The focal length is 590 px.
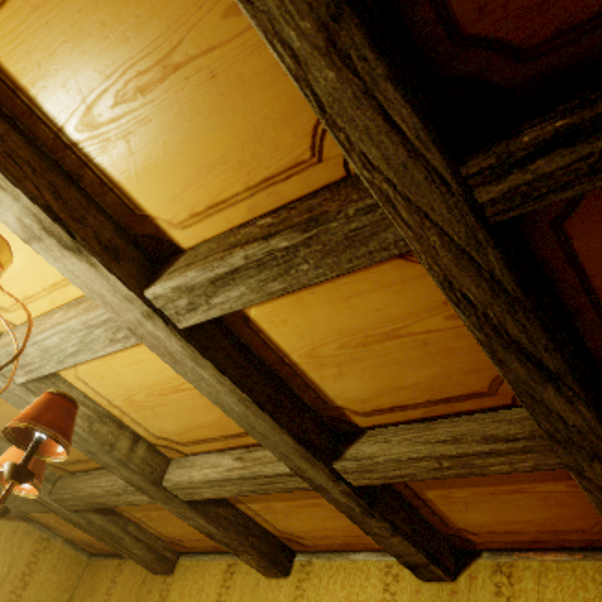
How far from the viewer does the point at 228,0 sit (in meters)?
1.00

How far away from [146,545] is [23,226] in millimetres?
2411

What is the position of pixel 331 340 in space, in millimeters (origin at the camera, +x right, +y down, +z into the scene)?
(82, 108, 1614)

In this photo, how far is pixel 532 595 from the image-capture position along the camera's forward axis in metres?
2.15

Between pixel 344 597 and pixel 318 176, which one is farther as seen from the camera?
pixel 344 597

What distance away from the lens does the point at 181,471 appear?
7.74 feet

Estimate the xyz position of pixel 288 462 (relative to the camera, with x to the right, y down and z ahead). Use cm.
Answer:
(-4, 53, 194)

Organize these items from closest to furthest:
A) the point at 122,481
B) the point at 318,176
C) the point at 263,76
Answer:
1. the point at 263,76
2. the point at 318,176
3. the point at 122,481

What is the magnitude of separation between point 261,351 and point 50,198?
715 mm

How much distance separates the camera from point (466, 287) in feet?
3.87

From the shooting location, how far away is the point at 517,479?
191 centimetres

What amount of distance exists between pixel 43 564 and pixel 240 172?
11.1ft

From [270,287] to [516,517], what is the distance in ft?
4.53

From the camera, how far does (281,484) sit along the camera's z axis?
211 centimetres

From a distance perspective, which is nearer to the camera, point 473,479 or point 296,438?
point 296,438

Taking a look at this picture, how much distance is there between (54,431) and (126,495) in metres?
1.43

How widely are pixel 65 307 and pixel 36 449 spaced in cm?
58

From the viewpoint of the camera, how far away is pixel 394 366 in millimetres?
1631

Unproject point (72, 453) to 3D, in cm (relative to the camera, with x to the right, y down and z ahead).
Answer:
(-104, 69, 268)

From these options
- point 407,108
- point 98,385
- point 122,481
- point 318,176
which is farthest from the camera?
point 122,481

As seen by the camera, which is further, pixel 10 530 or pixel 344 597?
pixel 10 530

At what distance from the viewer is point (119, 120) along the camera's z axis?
1236 mm

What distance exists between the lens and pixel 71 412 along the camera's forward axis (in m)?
1.36
